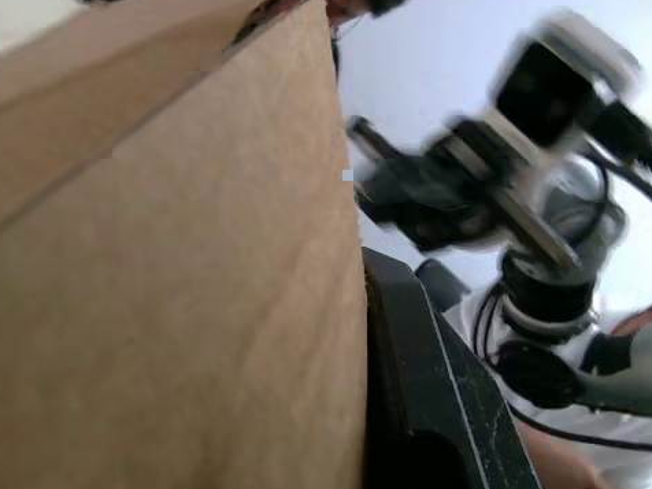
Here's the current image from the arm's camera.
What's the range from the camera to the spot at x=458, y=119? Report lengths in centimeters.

It's 24.9 cm away.

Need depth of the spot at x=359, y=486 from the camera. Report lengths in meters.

It's 0.063 m away.

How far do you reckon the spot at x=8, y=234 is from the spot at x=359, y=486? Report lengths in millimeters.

46 mm

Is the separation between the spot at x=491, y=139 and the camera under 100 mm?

no

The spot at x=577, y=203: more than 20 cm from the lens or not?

yes

